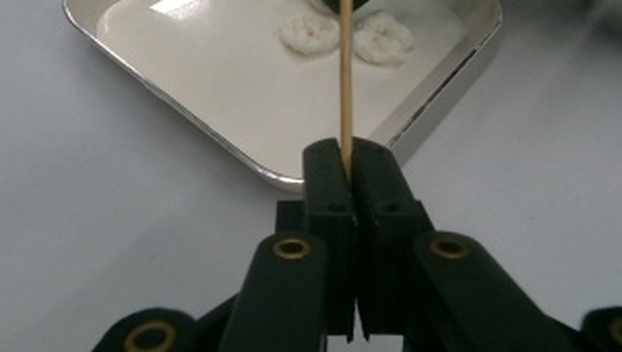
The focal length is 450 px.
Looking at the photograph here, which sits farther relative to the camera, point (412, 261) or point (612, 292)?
point (612, 292)

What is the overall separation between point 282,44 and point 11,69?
11.2 cm

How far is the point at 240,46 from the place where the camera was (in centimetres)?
19.4

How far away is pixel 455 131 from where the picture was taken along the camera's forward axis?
0.184 metres

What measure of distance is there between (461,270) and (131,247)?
0.113 metres

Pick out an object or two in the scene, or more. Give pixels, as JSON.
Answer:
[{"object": "thin wooden skewer", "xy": [346, 36]}]

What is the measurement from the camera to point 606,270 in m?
0.158

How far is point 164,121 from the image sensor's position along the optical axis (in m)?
0.170

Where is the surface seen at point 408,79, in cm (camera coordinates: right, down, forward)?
(4.2, -4.2, 19.4)

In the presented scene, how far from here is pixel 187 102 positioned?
0.572 feet

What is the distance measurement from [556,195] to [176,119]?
0.485ft

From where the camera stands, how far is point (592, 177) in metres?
0.179

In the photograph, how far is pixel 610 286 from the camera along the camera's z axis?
155 millimetres

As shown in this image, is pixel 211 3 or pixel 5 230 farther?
pixel 211 3

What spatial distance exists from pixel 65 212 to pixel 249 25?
11.1 centimetres

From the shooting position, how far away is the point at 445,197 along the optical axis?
16.6cm

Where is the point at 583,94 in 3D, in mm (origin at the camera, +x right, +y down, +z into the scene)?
(123, -37, 204)

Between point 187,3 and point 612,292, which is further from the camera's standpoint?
point 187,3
